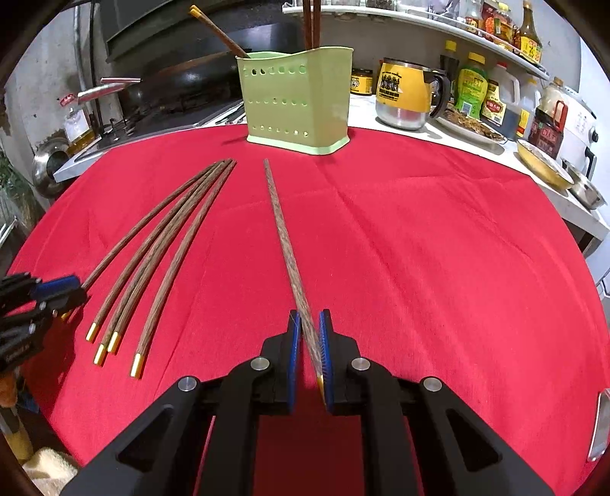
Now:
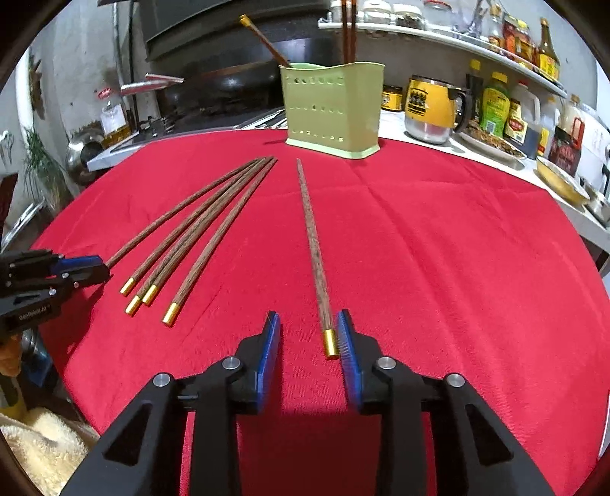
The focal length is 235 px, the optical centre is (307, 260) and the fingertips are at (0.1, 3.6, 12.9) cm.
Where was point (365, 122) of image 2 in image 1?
[331, 112]
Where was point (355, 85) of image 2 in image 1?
[320, 73]
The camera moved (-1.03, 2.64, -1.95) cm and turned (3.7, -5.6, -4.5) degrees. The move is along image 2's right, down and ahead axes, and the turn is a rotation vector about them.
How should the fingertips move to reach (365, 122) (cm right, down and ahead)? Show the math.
In image 1: (331, 112)
Lens distortion: too large to triangulate
Depth by eye ≈ 26.3 cm
Right of the camera ≈ 7.5 cm
Down from the camera ≈ -18.1 cm
Offset = (right, down, depth) − fingertips = (7.5, -18.1, 26.3) − (0.1, 3.6, 12.9) = (7.4, -21.7, 13.4) cm
Between the fingers? no
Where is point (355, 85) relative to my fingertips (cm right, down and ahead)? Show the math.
In image 1: (320, 73)
Lens distortion: too large to triangulate
Depth by eye ≈ 21.9 cm
Right of the camera ≈ 5.7 cm
Down from the camera ≈ -20.9 cm
Offset = (right, down, depth) − fingertips = (5.7, -20.9, 21.9) − (0.1, 3.6, 12.9) = (5.6, -24.5, 9.0) cm
Between the fingers? no
